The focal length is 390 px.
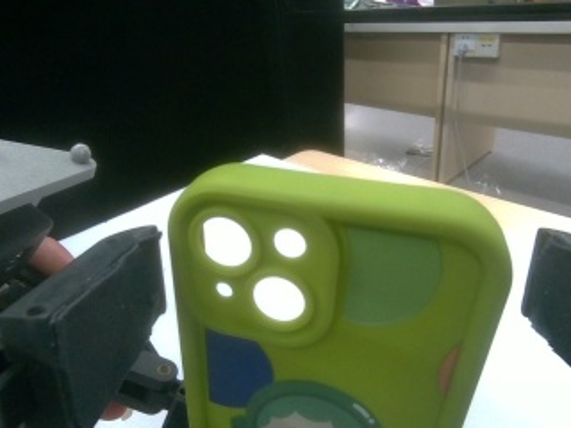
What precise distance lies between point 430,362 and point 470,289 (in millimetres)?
22

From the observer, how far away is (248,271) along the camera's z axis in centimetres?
9.1

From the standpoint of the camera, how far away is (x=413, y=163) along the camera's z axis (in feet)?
6.73

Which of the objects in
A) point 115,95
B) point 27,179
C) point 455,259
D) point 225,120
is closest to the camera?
point 455,259

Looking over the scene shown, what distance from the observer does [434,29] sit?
4.928 ft

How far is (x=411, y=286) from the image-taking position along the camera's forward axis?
0.08 metres

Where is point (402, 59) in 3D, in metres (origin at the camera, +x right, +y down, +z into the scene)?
(0.515, -0.679, 1.674)

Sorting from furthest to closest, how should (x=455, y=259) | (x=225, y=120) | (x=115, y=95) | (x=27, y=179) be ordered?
(x=225, y=120), (x=115, y=95), (x=27, y=179), (x=455, y=259)

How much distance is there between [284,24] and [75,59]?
0.74m

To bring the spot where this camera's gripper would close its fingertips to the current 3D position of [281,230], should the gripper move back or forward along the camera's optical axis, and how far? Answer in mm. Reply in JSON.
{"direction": "back", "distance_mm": 27}

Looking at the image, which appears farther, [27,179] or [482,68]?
[482,68]

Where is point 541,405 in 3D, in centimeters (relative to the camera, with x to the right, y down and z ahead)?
(14.8, 11.1, 21.4)

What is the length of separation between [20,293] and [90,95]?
3.452ft

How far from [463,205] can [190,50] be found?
1.33 metres

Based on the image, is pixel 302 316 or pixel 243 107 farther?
pixel 243 107

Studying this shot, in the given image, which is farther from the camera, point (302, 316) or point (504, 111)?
point (504, 111)

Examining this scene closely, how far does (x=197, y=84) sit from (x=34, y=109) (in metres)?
0.50

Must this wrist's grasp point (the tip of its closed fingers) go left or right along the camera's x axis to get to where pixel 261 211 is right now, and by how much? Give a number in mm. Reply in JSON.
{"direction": "left", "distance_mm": 20}

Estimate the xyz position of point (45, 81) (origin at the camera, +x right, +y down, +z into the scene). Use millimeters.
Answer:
(-570, -317, 951)

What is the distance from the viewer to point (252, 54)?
145.5 centimetres

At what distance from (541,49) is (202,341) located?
1.62 metres

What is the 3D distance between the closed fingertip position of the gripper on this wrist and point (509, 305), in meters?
0.24

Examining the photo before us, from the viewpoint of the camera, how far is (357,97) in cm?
194.4

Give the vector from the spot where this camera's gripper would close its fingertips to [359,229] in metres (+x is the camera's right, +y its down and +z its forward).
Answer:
(0.000, -0.003, -0.032)

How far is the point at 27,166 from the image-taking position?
0.364ft

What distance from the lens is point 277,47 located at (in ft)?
4.77

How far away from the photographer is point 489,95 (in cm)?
148.8
